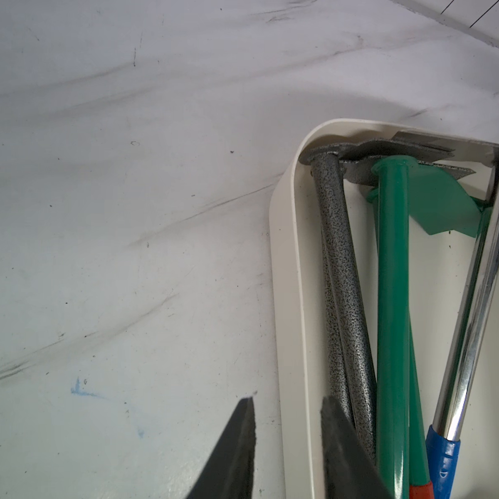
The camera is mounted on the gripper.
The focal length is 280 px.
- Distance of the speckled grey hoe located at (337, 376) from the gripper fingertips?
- 0.148 m
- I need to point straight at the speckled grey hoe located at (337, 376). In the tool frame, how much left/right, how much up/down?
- right by 0.050 m, down by 0.100 m
